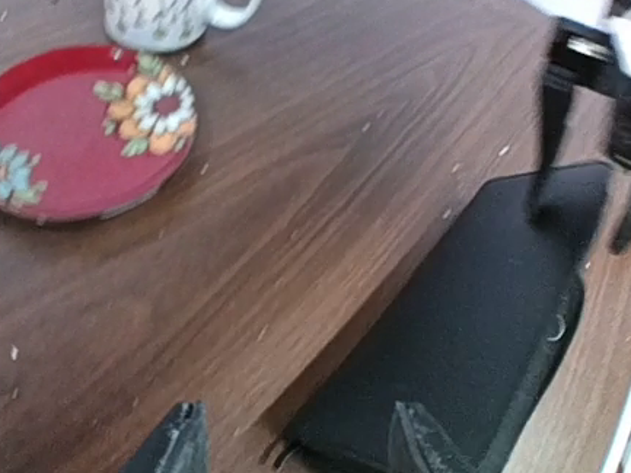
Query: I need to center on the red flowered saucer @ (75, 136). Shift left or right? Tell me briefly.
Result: I'd say left.
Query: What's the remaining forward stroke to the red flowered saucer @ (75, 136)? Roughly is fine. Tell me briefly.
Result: 214 mm.
